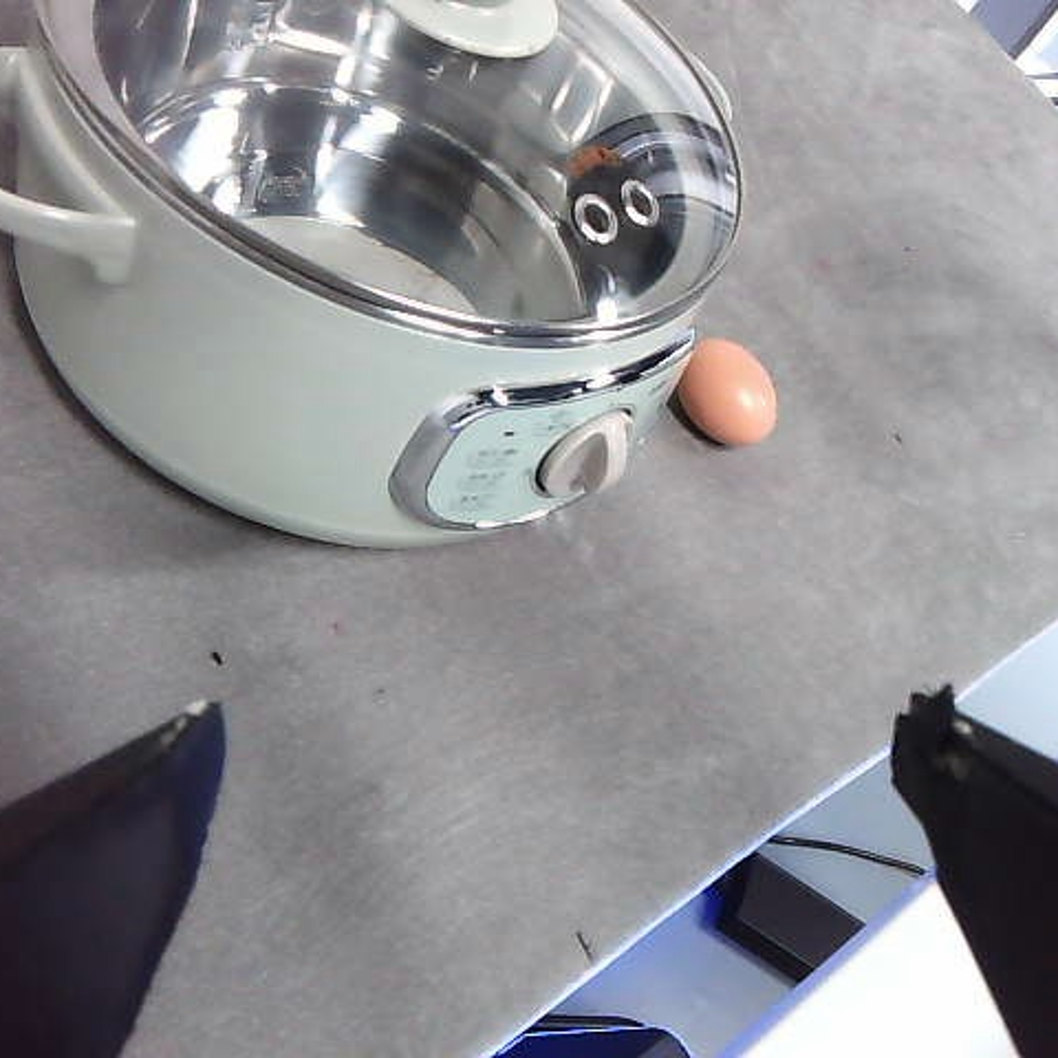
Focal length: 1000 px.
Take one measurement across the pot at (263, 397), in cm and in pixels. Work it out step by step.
Actual span ≈ 23.6 cm
Edge pixels: (18, 274), (719, 274)
Apparent span = 719 - 18 = 701 px
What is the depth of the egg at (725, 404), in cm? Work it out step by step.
Actual span ≈ 4.8 cm
Edge pixels: (709, 437), (752, 352)
Apparent span = sqrt((752 - 709)^2 + (437 - 352)^2) = 95 px
Distance = focal length * actual span / apparent span = 1000 * 4.8 / 95 = 50.5 cm
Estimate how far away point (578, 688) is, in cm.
39.4
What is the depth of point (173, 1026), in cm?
28.2
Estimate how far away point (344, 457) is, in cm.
31.4
